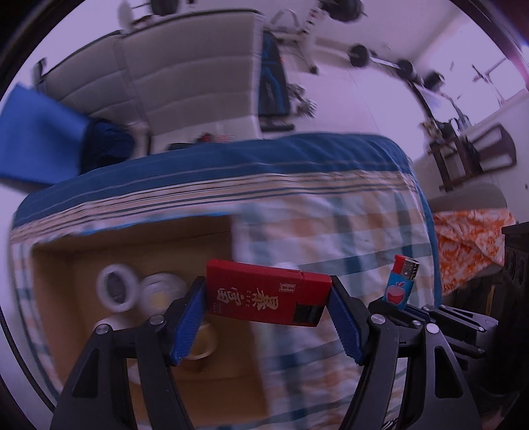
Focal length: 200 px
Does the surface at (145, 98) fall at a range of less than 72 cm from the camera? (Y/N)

Y.

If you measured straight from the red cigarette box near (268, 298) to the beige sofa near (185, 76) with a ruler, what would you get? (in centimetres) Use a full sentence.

The vector from the red cigarette box near (268, 298) to the beige sofa near (185, 76) has a length of 63.1 cm.

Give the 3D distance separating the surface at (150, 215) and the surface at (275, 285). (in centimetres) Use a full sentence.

distance from the surface at (150, 215) to the surface at (275, 285) is roughly 26.4 cm

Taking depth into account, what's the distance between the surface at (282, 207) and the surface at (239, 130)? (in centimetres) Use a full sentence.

The direct distance between the surface at (282, 207) and the surface at (239, 130) works out to 48.2 cm.

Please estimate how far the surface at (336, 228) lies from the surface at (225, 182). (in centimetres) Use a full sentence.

Measured in 3D, the distance from the surface at (336, 228) to the surface at (225, 182) is 19.6 cm.

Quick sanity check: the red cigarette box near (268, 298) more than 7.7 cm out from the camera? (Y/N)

Y.

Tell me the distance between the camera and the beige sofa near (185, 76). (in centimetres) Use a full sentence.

The beige sofa near (185, 76) is at a depth of 44.5 cm.

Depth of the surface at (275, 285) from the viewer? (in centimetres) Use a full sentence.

Relative to the camera, the surface at (275, 285) sits at a depth of 10.0 cm.

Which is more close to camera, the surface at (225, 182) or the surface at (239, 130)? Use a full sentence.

Of the surface at (225, 182) and the surface at (239, 130), nearest the camera position is the surface at (225, 182).

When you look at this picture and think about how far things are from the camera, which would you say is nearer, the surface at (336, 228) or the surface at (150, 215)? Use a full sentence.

When the surface at (336, 228) and the surface at (150, 215) are compared by distance to the camera, the closer is the surface at (150, 215).

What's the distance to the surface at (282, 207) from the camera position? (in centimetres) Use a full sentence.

In camera coordinates, the surface at (282, 207) has a depth of 31.6 cm.

